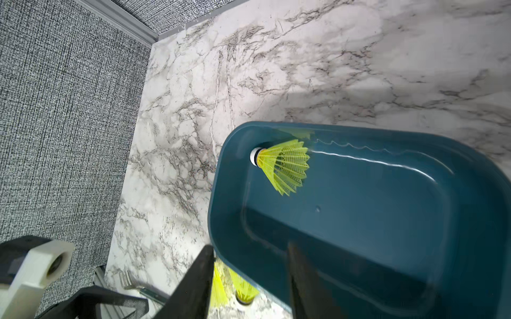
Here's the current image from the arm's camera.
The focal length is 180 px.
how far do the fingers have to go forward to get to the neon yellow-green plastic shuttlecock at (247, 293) 6.5 centimetres.
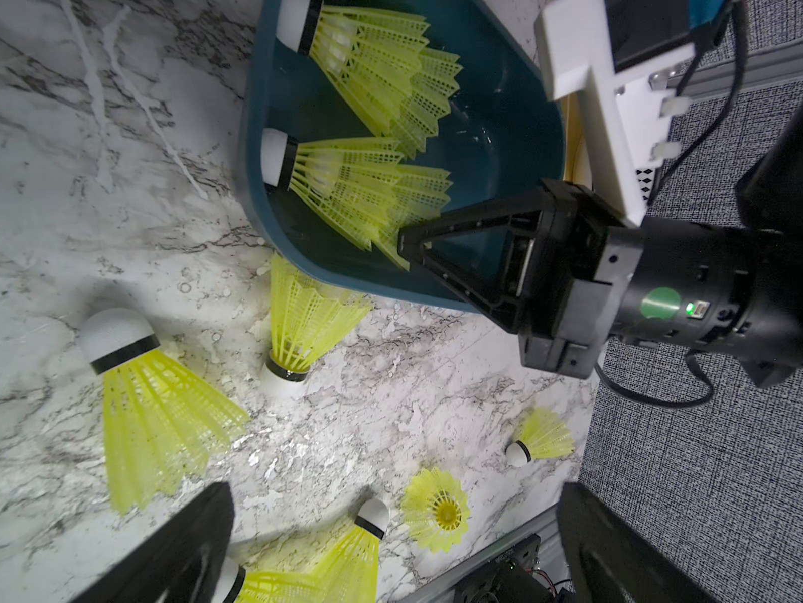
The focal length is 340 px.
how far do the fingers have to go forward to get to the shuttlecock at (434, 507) 14.9 centimetres.
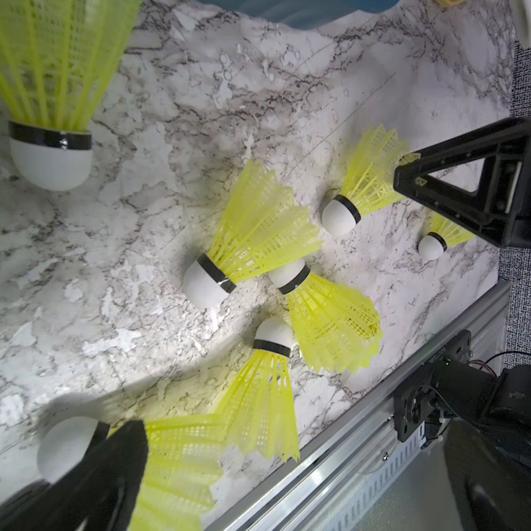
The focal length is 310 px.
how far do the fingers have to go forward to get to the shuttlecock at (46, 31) 5.6 centimetres.
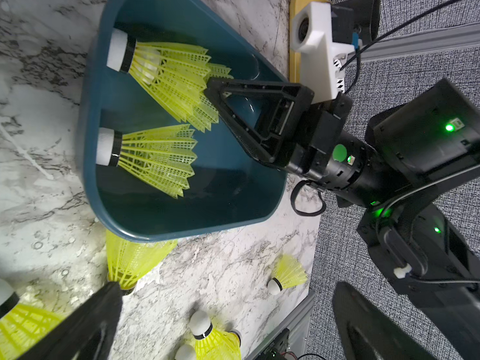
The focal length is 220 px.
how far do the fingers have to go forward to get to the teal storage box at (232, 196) 18.8 centimetres.
